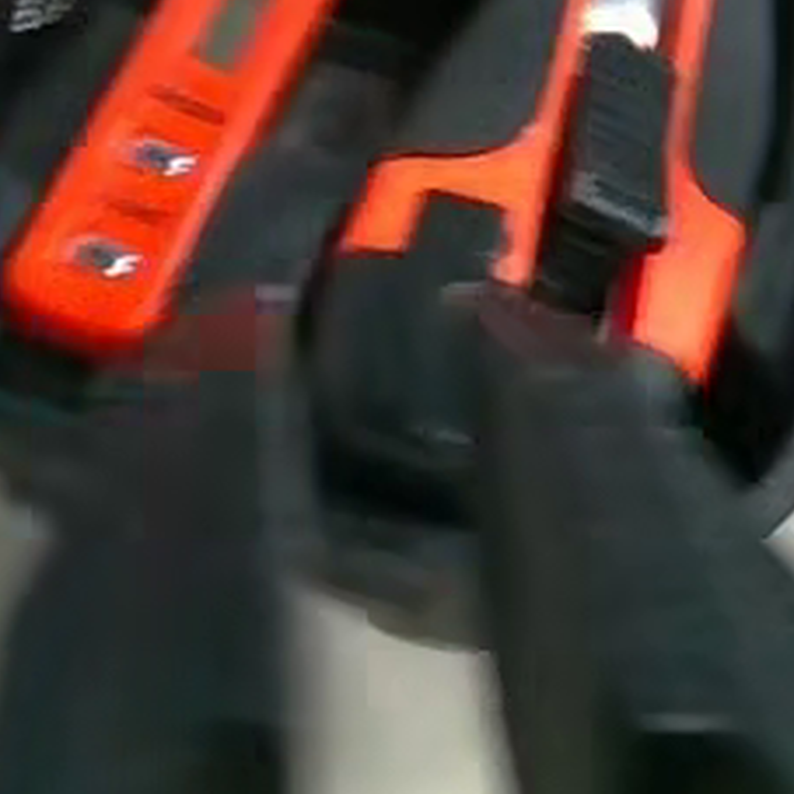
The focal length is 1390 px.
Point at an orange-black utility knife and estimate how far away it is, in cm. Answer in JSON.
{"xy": [641, 15], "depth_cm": 15.1}
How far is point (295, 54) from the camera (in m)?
0.153
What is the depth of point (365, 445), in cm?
11.0
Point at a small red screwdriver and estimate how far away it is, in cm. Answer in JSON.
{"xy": [204, 50], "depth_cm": 15.1}
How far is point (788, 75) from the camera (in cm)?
15.5
